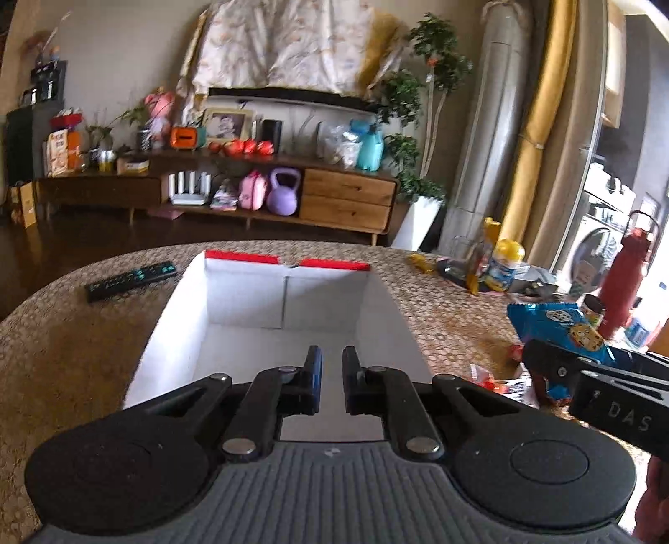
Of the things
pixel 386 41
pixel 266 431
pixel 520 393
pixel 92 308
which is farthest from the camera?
pixel 386 41

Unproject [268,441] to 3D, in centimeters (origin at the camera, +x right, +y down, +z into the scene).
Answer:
(-1.4, 3.5, 6.0)

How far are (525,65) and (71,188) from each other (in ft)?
9.21

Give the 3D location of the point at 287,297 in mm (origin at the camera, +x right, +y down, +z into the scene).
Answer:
(-54, 22, 377)

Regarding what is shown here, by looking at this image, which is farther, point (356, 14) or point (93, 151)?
point (93, 151)

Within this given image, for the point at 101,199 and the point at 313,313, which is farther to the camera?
the point at 101,199

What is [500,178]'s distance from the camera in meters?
1.50

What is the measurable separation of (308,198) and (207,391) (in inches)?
63.69

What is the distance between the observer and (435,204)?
5.554ft

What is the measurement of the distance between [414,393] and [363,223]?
5.463 feet

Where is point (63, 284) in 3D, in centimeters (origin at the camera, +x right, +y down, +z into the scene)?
(-44.1, 0.8, 37.4)

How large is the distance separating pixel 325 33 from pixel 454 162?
3.524 feet

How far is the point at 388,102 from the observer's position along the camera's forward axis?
1.49 meters

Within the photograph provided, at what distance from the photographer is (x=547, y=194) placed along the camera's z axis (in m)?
1.34

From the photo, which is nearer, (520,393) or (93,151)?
(520,393)

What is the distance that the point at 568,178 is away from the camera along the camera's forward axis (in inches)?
48.86

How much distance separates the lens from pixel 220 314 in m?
0.38

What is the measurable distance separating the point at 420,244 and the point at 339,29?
1.38 meters

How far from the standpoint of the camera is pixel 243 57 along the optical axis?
55.92 inches

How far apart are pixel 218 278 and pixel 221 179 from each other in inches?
61.42

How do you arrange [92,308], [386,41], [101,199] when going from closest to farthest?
[92,308]
[386,41]
[101,199]

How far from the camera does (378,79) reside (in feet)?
4.78

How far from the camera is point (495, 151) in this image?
1.44 metres
